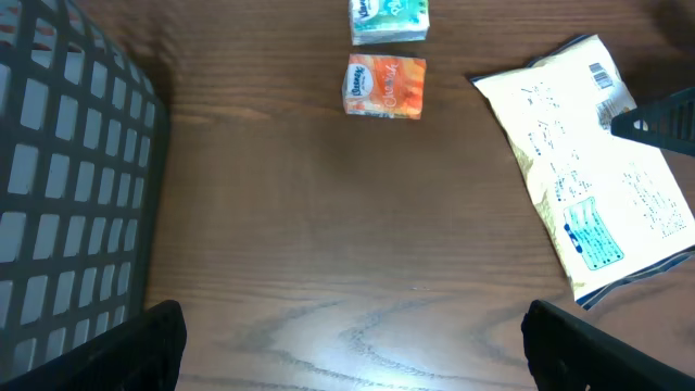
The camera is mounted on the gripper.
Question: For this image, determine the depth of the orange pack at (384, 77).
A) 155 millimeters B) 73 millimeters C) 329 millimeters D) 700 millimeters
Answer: C) 329 millimeters

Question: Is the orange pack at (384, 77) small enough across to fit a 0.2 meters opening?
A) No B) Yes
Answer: B) Yes

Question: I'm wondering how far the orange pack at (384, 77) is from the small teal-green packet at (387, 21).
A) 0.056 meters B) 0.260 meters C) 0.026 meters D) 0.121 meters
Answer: A) 0.056 meters

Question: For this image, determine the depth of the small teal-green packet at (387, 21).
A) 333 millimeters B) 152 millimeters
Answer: A) 333 millimeters

